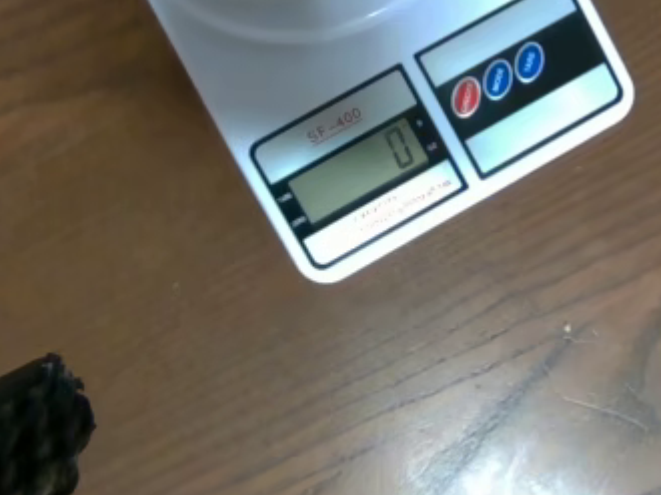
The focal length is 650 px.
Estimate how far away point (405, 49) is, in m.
0.251
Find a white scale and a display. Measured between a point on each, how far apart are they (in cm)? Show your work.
White scale: pixel (401, 83), depth ≈ 25.0 cm
Display: pixel (387, 153), depth ≈ 25.1 cm
Offset in the image plane ≈ 2.7 cm
Depth offset = 25.1 − 25.0 = 0.1 cm
Total distance = √(offset in the image plane² + depth offset²) = √(2.7² + 0.1²) = 2.7 cm
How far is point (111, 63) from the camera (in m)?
0.269
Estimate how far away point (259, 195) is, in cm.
24.7
